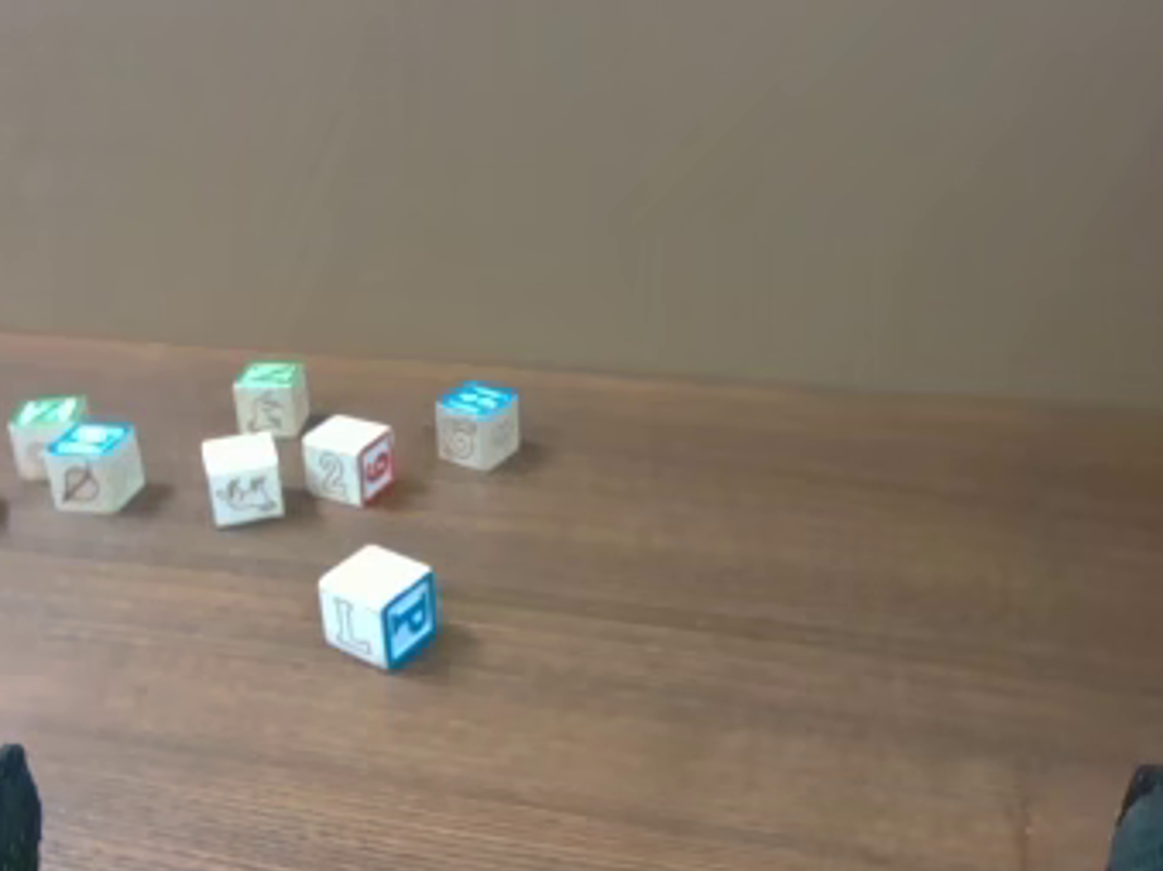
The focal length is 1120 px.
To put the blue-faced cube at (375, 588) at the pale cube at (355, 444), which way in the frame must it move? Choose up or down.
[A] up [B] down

[A] up

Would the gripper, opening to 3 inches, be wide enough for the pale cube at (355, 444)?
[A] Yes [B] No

[A] Yes

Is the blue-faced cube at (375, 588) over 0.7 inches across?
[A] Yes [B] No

[A] Yes

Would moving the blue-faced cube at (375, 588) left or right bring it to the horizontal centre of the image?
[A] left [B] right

[B] right

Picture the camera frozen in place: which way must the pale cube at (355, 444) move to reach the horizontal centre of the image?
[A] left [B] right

[B] right

